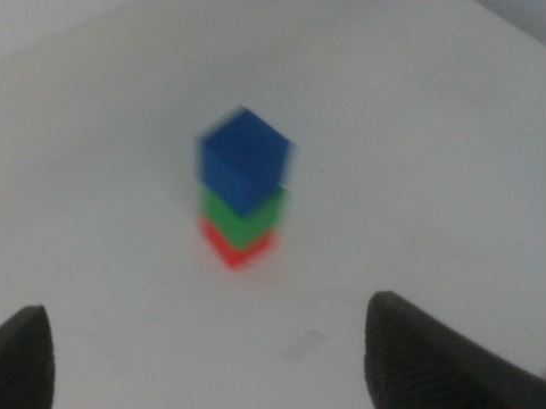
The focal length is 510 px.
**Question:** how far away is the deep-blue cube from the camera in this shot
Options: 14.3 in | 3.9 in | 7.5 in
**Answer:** 14.3 in

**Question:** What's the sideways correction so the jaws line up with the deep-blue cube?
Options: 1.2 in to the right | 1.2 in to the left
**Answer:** 1.2 in to the right

